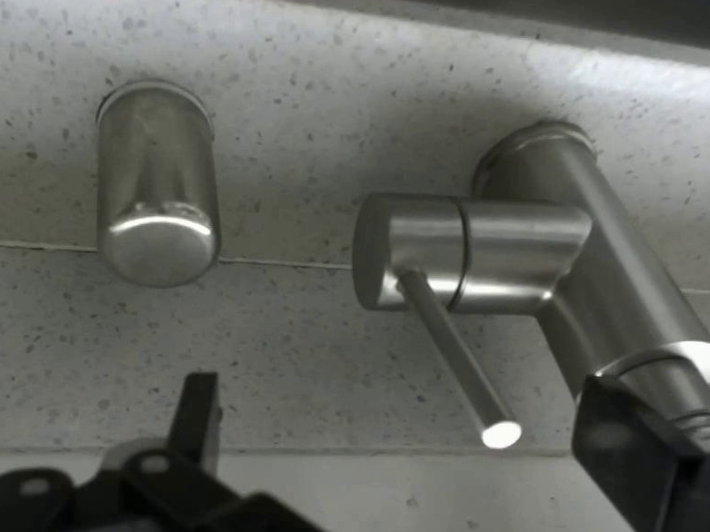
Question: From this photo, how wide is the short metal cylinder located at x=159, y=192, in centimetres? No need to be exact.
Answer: 4

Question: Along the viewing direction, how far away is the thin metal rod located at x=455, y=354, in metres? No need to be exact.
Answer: 0.20

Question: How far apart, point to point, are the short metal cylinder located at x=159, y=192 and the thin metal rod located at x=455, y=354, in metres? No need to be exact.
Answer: 0.11

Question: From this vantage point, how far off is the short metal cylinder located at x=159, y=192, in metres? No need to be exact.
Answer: 0.22

